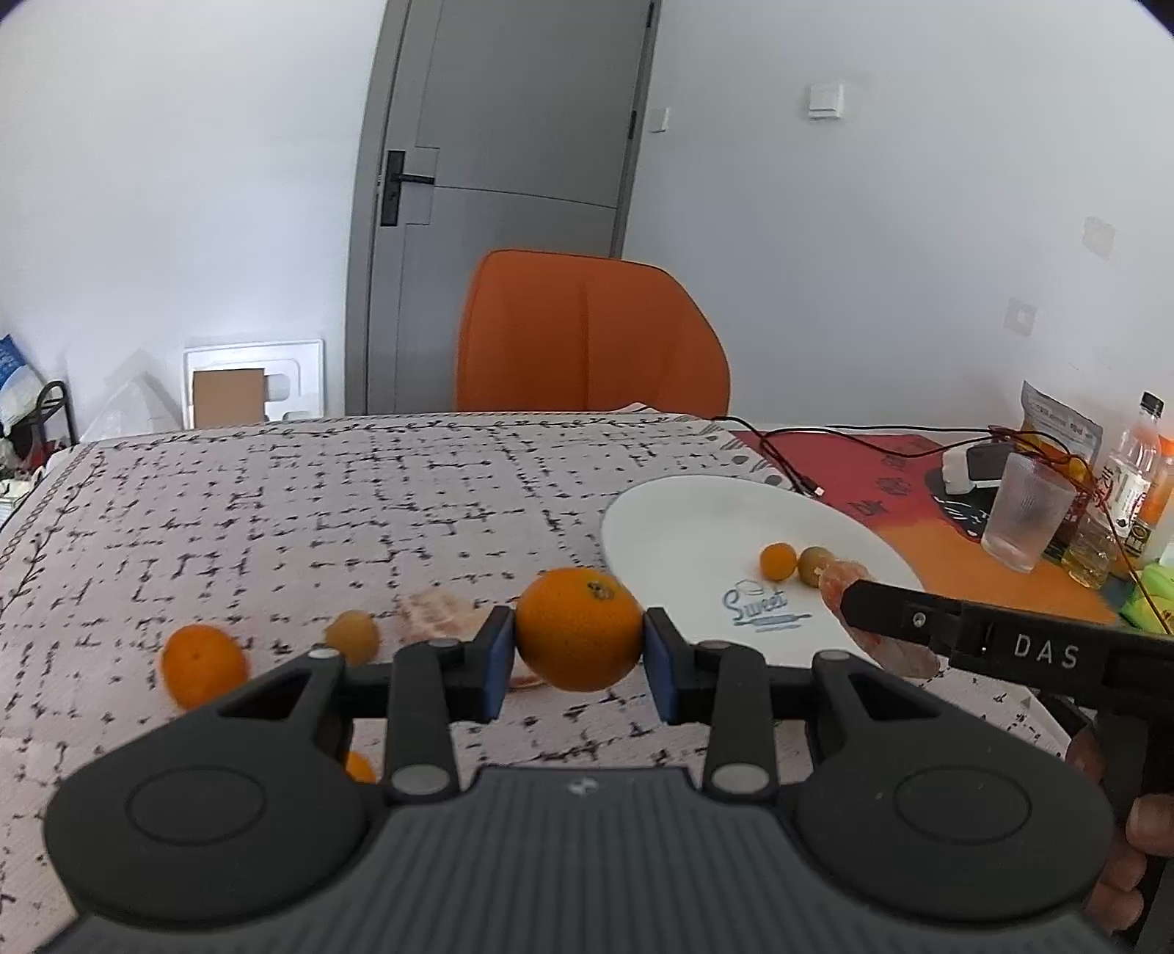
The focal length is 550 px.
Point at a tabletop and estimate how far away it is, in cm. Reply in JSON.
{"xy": [294, 514], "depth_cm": 32.6}
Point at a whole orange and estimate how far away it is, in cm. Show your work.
Pixel: (578, 630)
Edges: (578, 567), (578, 692)
Apparent size = 692 - 567 = 125 px
Physical size ≈ 3.2 cm
Distance = focal length * physical size / apparent size = 550 * 3.2 / 125 = 14.1 cm
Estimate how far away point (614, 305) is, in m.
0.854
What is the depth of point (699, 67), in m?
1.217
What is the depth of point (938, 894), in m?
0.034
